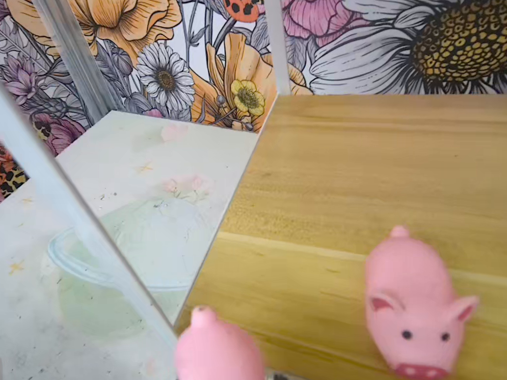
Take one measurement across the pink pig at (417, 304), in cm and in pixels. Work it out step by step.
Physical size ≈ 3.4 cm
Opposite edges: (377, 345), (448, 274)
Size in pixels = √((448 - 377)² + (345 - 274)²) = 100 px
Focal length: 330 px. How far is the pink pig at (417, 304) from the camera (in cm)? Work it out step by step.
Depth = focal length · physical size / size in pixels = 330 · 3.4 / 100 = 11.2 cm
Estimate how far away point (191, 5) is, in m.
0.474
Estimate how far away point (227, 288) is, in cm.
15.8
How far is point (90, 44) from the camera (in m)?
0.637
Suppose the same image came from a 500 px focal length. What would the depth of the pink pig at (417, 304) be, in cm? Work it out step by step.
Depth = focal length · physical size / size in pixels = 500 · 3.4 / 100 = 17.0 cm
